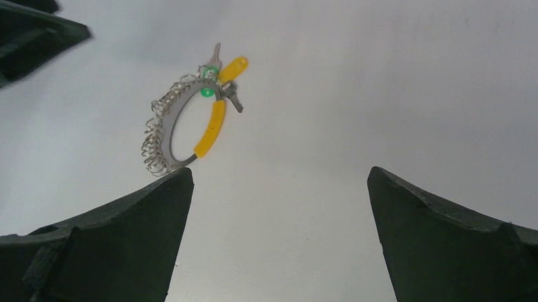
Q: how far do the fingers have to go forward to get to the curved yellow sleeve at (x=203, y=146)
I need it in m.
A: 0.151 metres
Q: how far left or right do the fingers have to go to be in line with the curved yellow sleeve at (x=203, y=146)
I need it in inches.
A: left 4.0 inches
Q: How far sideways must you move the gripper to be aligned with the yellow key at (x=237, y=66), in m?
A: left 0.061 metres
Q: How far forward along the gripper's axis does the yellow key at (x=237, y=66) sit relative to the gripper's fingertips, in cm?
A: 25.9 centimetres
